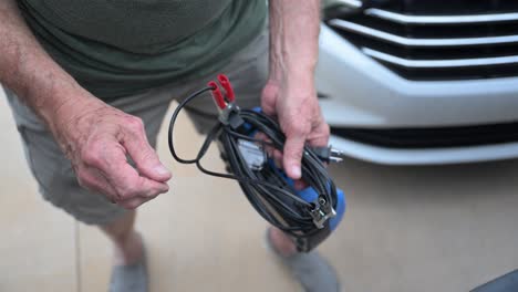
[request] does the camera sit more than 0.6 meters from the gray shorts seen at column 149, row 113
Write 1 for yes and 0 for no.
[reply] 1
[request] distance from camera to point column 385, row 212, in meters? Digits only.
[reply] 1.79
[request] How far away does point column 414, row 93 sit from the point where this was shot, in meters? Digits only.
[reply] 1.54
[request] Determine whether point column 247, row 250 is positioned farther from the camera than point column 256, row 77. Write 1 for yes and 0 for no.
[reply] 1
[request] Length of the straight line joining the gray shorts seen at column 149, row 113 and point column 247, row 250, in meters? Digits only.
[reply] 0.48
